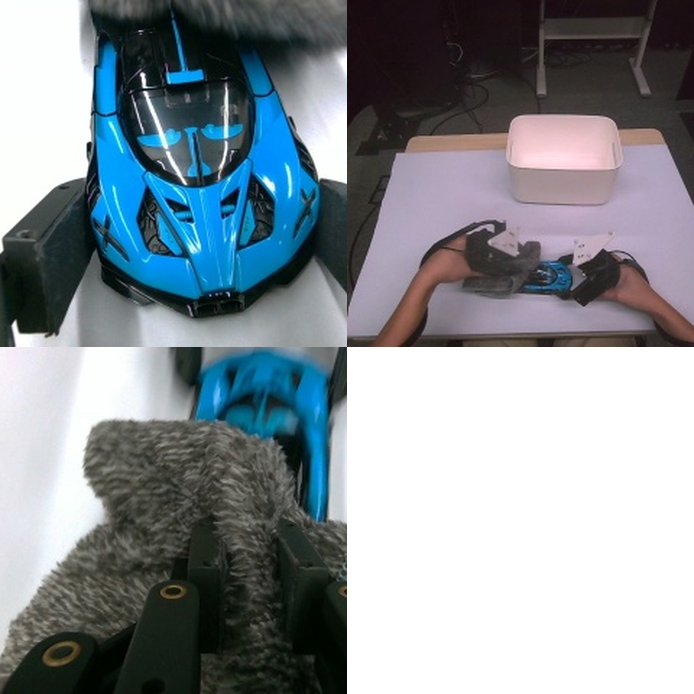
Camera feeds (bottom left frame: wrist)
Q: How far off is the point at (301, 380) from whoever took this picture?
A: Depth: 14.3 centimeters.
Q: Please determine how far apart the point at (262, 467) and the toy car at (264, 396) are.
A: I get 6.5 centimeters.
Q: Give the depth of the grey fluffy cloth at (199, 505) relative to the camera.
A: It's roughly 10.3 centimeters from the lens.
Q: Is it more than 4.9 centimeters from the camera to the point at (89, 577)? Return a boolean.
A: true
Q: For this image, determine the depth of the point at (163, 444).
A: Around 10.9 centimeters.
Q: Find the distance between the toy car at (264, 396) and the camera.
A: I'd estimate 14.5 centimeters.
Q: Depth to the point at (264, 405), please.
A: Looks like 14.4 centimeters.
